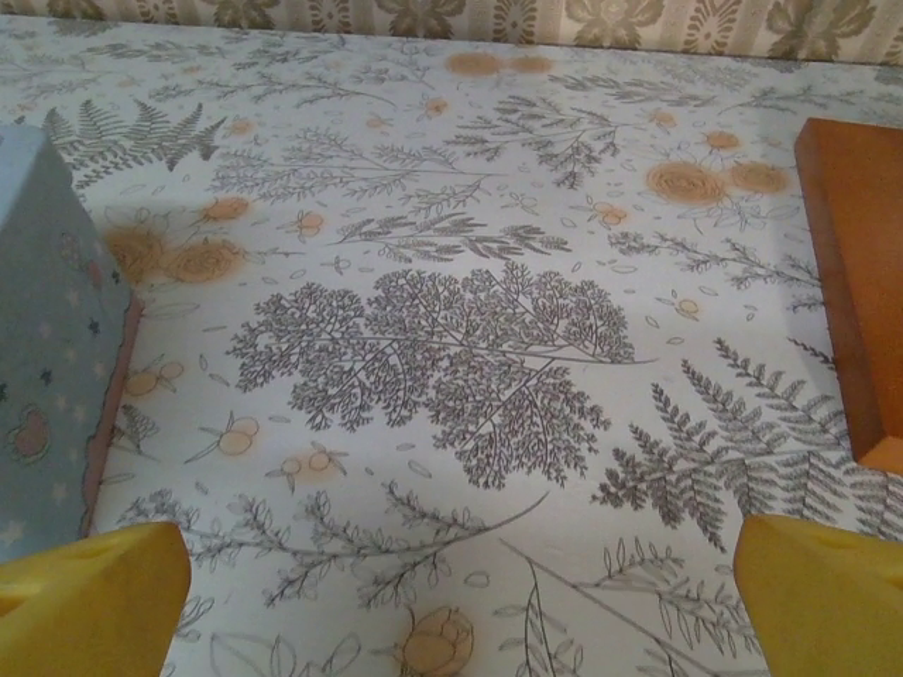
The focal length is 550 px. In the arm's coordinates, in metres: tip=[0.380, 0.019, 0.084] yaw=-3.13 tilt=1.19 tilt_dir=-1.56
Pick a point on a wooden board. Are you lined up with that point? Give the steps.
Wooden board: pixel (851, 162)
Going straight down, the gripper lands at: (459, 655)
Offset right in the picture ≈ 0.199 m
Offset up in the picture ≈ 0.211 m
Picture right, in the arm's axes = (cos(yaw), sin(yaw)) = (cos(-3.13), sin(-3.13)) = (-1.000, -0.012)
Picture up, in the arm's axes = (-sin(yaw), cos(yaw)) = (0.012, -1.000)
Move = offset right × picture right + offset up × picture up = 0.199 × (-1.000, -0.012) + 0.211 × (0.012, -1.000) = (-0.196, -0.213) m
Target = tip + move = (0.380, 0.019) + (-0.196, -0.213) = (0.184, -0.194) m
Distance to move = √((-0.196)² + (-0.213)²) = 0.289 m
Lined up (within 0.02 m)? 0.289 ≥ 0.02, so no
